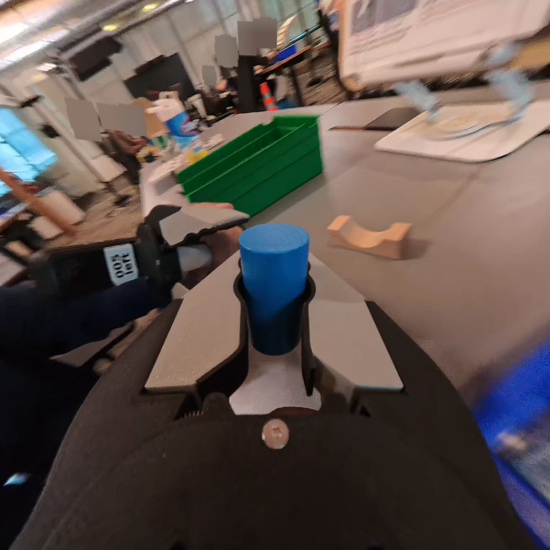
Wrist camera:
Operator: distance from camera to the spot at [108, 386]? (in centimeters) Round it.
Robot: 6 cm
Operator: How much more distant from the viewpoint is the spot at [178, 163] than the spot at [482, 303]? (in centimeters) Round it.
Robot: 102 cm
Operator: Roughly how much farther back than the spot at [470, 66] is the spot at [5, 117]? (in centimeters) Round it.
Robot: 441 cm
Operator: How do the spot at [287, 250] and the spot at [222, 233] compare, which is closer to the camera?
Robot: the spot at [287, 250]
